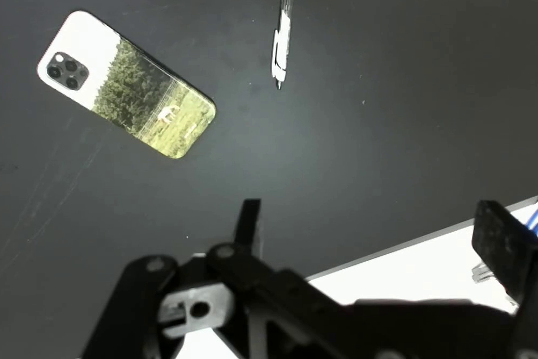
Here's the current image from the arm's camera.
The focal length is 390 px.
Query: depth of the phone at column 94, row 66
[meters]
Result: 0.356
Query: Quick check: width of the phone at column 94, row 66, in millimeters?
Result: 75
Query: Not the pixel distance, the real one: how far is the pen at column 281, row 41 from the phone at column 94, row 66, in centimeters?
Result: 17.2
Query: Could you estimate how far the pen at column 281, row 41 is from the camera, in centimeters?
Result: 38.1
